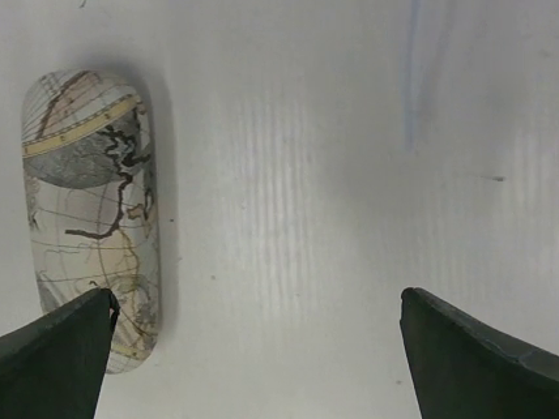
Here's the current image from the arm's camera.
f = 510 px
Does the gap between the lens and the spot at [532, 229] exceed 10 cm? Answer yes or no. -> Yes
